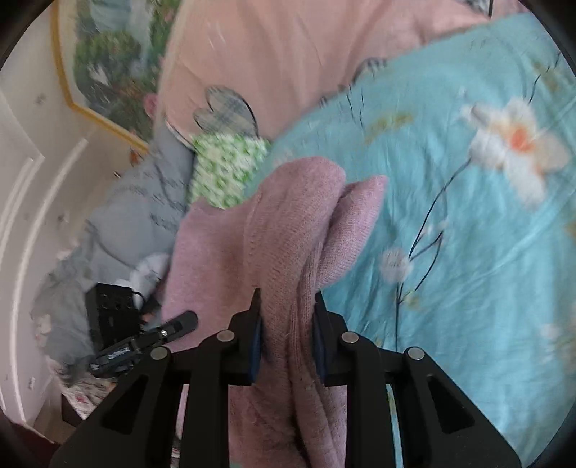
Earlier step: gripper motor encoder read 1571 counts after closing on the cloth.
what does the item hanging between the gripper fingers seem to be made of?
Soft fabric

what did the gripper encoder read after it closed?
It read 1571 counts.

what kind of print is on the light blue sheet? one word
Floral

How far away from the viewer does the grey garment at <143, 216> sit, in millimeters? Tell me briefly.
559 millimeters, roughly.

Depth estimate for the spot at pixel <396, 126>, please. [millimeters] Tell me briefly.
Somewhere near 199 millimeters.

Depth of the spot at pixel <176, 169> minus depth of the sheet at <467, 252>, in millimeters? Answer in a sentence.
That's about 489 millimeters.

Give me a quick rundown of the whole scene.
A black gripper is holding up a bunched, dusty-pink piece of cloth over a pale blue floral sheet. More fabric is around it, including a plain pink cloth at the top, a green-and-white patterned piece and some grey cloth on the left. The left side looks stretched and curved by the lens or a reflection.

